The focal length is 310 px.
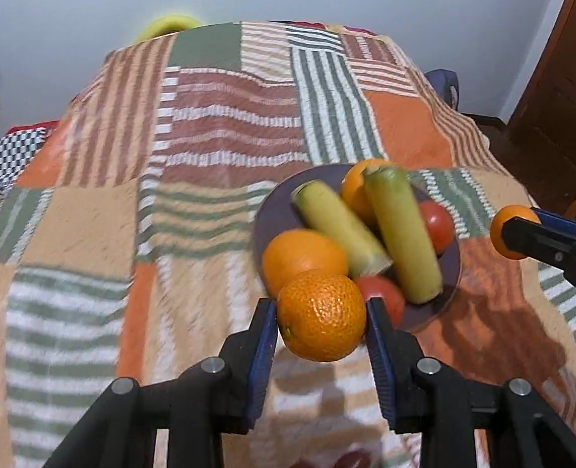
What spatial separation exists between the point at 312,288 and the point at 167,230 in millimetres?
195

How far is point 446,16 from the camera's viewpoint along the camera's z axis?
3.615 ft

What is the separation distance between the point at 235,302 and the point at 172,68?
33.4 centimetres

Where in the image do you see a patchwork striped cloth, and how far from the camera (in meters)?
(231, 144), 0.349 meters

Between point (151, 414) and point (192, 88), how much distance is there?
1.283 ft

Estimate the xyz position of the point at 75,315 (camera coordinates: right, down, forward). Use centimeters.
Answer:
(-17.9, 6.7, 20.7)

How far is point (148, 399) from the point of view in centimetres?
7.0

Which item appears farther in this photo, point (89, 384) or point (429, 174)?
point (429, 174)

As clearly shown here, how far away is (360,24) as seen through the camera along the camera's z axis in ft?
3.617

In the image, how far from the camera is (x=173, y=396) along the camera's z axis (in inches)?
2.62

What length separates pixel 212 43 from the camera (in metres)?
0.410

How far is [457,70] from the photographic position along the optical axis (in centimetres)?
138.8

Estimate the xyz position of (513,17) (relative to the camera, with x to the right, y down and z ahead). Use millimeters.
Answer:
(1265, -1275, 1106)

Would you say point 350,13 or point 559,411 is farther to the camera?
point 350,13

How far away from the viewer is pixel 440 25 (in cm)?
114.7

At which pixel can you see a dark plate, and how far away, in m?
(271, 215), 0.284 m

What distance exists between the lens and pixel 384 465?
15.1 centimetres

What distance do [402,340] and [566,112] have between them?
2.137m

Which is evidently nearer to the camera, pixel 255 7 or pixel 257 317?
pixel 257 317
